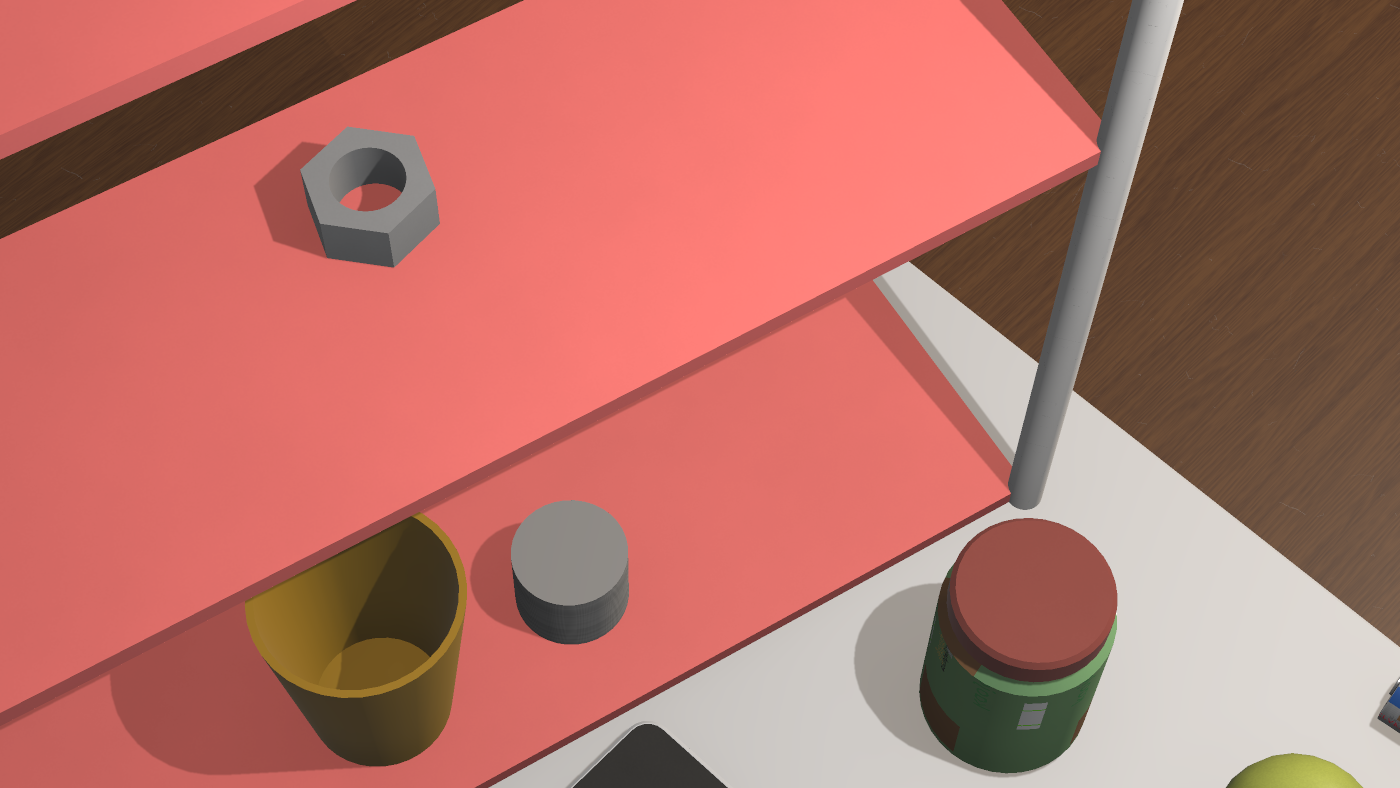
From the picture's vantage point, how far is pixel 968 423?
3.542 feet

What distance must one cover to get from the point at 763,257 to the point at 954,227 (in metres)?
0.064

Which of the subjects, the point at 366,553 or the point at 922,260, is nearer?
the point at 366,553

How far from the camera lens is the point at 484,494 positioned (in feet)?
3.475

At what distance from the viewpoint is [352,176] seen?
0.831 m

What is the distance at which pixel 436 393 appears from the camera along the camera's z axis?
79.9cm

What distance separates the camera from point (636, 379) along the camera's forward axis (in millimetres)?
803

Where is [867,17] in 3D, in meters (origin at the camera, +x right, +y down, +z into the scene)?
(0.058, -0.130, 0.876)

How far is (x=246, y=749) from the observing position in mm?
1001

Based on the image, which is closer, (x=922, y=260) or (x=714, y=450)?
(x=714, y=450)

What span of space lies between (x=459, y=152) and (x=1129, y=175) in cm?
22.6

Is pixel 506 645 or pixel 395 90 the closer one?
pixel 395 90

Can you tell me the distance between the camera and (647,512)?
105.6cm

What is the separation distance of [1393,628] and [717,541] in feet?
2.661

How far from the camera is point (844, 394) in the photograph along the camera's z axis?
1.086 metres

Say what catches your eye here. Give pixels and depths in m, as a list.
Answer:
- nut [359, 168]: 0.829 m
- cylinder [570, 572]: 1.000 m

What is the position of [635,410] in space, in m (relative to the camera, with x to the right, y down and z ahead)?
(-0.027, 0.007, 1.080)

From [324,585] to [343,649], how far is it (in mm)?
48
